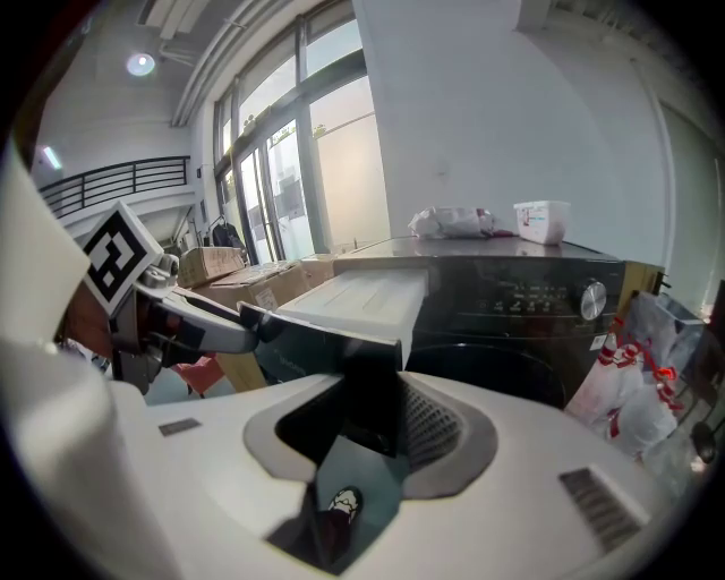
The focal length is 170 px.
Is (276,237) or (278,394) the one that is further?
(276,237)

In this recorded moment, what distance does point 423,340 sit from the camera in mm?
297

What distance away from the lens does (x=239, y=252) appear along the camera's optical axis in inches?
30.97

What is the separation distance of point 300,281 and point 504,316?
0.745 metres

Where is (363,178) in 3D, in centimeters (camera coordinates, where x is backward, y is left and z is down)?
(-139.3, 6.0, -98.3)

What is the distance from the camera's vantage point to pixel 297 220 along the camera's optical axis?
1886mm

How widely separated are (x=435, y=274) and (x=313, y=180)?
1.906 meters

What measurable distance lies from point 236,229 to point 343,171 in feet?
7.701

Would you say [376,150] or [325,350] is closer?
[325,350]

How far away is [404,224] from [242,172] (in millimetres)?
2824

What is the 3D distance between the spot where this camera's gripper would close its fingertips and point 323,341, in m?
0.029

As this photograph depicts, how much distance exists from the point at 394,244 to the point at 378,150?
130.4 cm

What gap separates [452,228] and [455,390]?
19.66 inches

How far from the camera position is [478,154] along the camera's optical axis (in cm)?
75.6

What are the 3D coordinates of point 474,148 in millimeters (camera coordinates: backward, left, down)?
(-754, -621, -823)

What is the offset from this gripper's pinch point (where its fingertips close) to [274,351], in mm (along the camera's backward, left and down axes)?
(-30, 78, 5)

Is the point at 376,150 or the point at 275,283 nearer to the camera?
the point at 275,283

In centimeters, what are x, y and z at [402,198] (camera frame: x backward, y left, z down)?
(-104.3, -21.7, -58.2)

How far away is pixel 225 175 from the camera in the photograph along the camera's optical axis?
2.302 m

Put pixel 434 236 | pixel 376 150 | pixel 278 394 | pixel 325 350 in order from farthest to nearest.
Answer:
pixel 376 150 > pixel 434 236 > pixel 325 350 > pixel 278 394

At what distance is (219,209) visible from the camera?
2.555 m

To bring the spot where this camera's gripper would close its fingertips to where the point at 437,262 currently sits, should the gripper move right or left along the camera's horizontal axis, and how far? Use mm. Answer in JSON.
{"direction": "right", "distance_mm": 114}

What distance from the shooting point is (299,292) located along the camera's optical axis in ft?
2.414

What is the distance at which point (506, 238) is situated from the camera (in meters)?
0.406

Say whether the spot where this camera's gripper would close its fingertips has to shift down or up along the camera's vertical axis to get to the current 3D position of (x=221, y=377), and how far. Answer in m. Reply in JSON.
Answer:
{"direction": "down", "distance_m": 0.473}

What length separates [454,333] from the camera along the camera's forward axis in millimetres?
273

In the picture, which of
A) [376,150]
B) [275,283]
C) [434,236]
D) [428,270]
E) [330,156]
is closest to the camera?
[428,270]
